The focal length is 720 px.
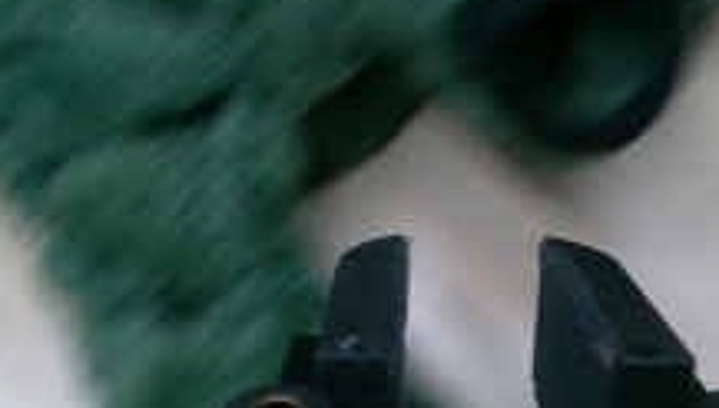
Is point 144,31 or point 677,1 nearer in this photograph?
point 677,1

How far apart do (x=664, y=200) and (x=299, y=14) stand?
9.5 cm

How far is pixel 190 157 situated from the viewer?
14.5 cm

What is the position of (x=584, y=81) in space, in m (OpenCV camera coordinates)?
(0.049, -0.026, 0.155)

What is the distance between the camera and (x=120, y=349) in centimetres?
12.6

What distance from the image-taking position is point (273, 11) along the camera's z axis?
0.511 ft

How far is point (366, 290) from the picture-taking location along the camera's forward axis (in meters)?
0.082

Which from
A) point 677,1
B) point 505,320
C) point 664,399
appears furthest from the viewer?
point 505,320

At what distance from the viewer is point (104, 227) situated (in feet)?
0.457

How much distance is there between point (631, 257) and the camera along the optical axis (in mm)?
162

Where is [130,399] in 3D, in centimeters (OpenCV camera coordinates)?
(-3.6, 3.1, 11.4)

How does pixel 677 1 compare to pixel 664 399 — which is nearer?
pixel 664 399

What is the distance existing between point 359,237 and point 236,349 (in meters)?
0.064

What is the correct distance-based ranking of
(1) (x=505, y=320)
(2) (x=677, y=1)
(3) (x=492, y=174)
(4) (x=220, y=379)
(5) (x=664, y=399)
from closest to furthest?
(5) (x=664, y=399) → (4) (x=220, y=379) → (2) (x=677, y=1) → (1) (x=505, y=320) → (3) (x=492, y=174)

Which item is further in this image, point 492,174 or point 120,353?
point 492,174

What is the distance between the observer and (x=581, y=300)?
3.24 inches

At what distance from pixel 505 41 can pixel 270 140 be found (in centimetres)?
5.2

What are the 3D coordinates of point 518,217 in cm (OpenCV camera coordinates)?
(3.8, 0.3, 17.2)

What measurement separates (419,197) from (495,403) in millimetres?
55

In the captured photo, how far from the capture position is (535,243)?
167 mm

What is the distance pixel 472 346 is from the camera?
0.154m

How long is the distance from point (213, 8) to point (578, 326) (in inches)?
4.49

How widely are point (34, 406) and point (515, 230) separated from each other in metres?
0.115
